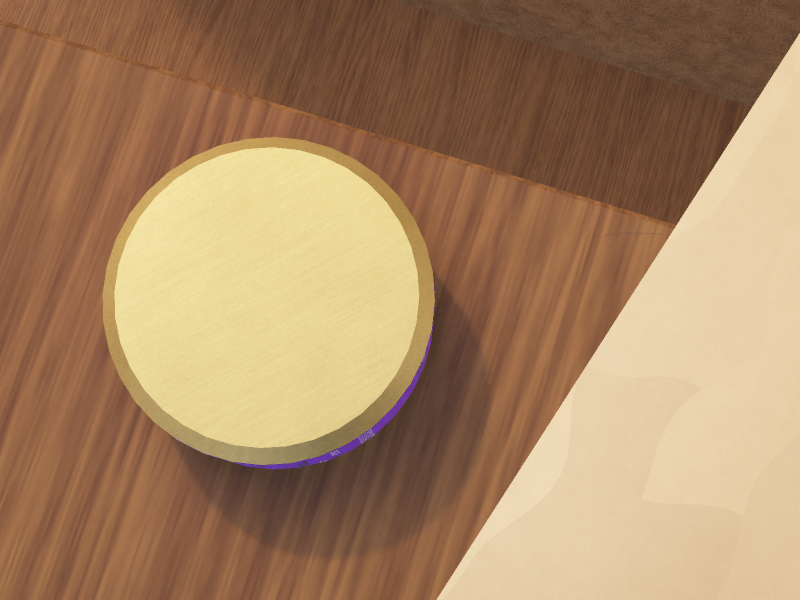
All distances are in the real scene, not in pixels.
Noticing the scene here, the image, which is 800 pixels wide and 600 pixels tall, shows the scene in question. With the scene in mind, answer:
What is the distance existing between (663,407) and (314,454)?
0.327 feet

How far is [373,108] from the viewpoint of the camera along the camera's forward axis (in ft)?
3.77

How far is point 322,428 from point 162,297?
0.172 feet

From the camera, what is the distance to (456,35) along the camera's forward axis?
1.16 meters

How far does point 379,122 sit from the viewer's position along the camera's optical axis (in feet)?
3.76

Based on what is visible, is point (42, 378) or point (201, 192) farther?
point (42, 378)

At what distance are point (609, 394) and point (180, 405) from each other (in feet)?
0.39

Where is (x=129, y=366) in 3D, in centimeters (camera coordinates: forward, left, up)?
(31.0, 6.8, -1.7)

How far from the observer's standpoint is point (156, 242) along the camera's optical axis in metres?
0.32

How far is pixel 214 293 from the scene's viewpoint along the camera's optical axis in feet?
1.03

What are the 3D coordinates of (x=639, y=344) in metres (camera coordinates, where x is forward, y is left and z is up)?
(0.345, -0.067, -0.012)

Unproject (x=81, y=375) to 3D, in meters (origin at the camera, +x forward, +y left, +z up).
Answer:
(0.345, 0.089, -0.021)

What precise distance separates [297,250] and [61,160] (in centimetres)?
8.7

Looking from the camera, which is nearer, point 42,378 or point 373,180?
point 373,180

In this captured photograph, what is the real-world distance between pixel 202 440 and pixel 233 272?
0.140 ft

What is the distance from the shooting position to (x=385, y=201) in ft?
1.04

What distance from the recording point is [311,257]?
314mm

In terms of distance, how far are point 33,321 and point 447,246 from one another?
0.12m

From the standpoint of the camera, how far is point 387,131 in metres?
1.14

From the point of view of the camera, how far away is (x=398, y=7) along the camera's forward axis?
116.4 cm
